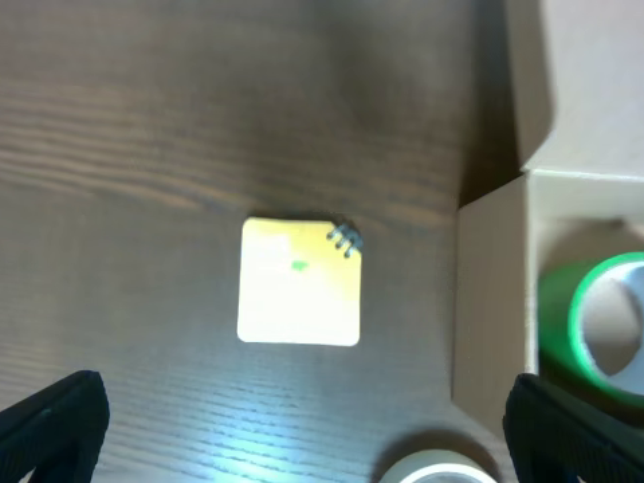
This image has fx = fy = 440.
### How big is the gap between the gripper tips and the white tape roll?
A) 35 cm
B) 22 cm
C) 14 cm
B

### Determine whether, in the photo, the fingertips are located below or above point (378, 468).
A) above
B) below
A

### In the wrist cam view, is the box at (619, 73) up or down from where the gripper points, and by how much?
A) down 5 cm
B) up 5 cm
B

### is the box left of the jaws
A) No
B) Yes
A

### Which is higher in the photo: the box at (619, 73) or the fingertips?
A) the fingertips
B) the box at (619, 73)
B

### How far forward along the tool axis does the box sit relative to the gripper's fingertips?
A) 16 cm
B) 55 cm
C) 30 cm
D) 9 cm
A

